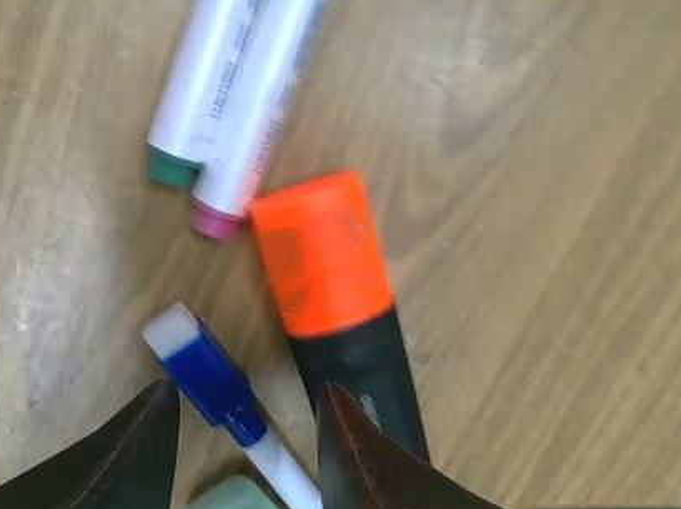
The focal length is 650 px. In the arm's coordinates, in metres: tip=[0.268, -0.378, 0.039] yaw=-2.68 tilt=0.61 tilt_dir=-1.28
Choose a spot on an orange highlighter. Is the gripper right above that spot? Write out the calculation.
Orange highlighter: pixel (315, 230)
Spot straight below the gripper: (242, 376)
Gap right in the picture ≈ 0.016 m
Gap up in the picture ≈ 0.038 m
Picture right, in the arm's axes = (cos(yaw), sin(yaw)) = (cos(-2.68), sin(-2.68)) = (-0.895, -0.445)
Picture up, in the arm's axes = (-sin(yaw), cos(yaw)) = (0.445, -0.895)
Move = gap right · picture right + gap up · picture up = 0.016 · (-0.895, -0.445) + 0.038 · (0.445, -0.895) = (0.003, -0.041) m
New position = tip + move = (0.268, -0.378) + (0.003, -0.041) = (0.271, -0.419) m
Length of the move = √(0.003² + (-0.041)²) = 0.041 m
Lined up (within 0.02 m)? 0.041 ≥ 0.02, so no
